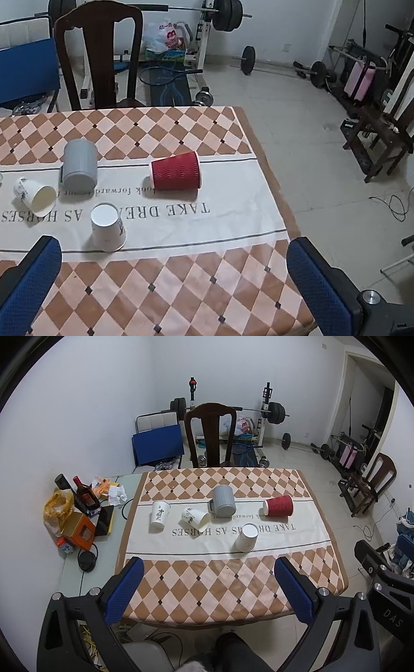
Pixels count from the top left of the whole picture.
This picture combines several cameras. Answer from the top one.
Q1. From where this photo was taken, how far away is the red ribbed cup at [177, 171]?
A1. 61.2 centimetres.

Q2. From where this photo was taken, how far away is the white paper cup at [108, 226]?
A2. 46.6 centimetres.

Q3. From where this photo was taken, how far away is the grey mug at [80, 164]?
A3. 55.3 centimetres.

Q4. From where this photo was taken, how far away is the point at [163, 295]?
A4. 48.0 centimetres.

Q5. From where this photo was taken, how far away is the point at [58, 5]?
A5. 140.2 centimetres.

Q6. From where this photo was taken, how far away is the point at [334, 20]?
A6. 246.8 centimetres.

